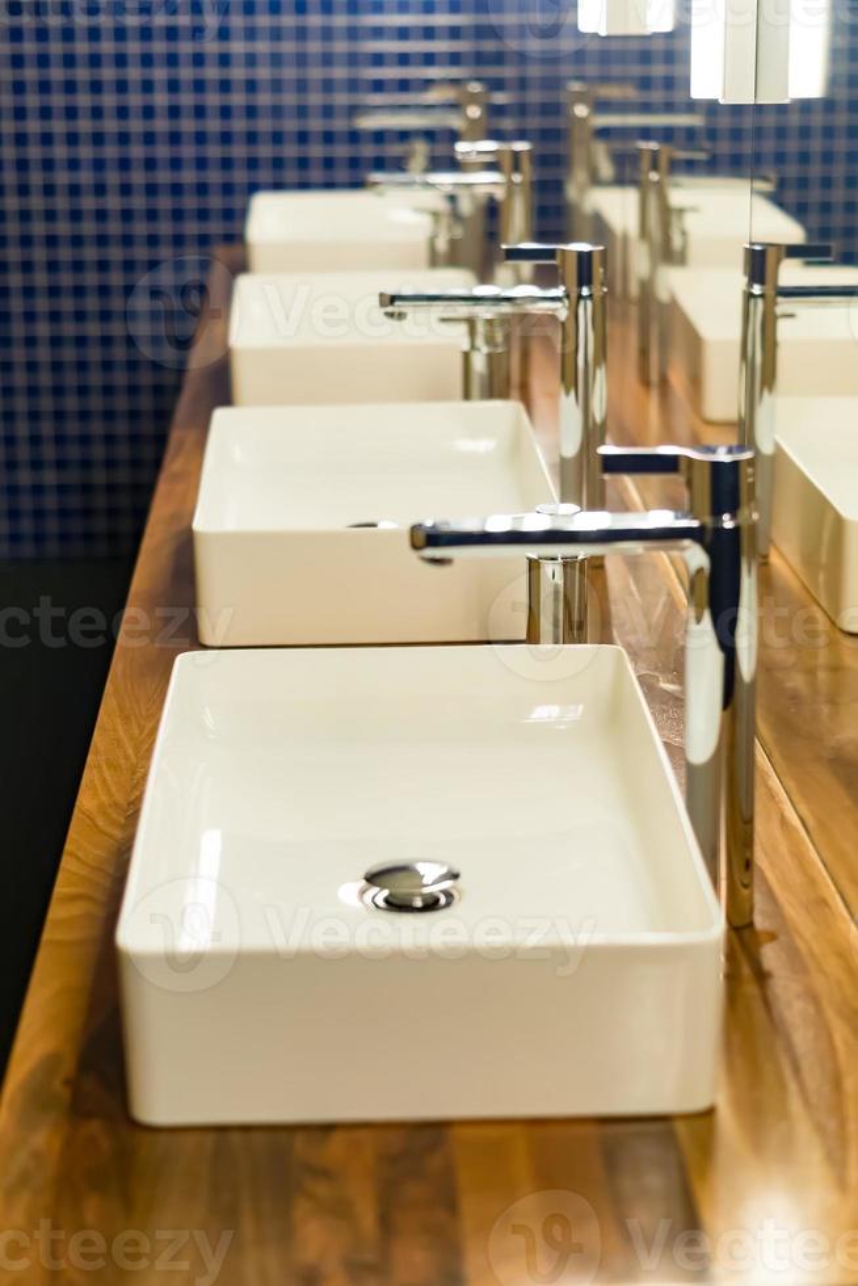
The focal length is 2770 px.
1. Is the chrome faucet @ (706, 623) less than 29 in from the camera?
no
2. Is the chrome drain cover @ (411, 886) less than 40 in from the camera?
no
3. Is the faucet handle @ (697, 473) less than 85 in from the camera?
yes
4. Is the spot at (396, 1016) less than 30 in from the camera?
no
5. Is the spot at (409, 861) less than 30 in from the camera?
no
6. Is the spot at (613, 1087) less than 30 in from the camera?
no
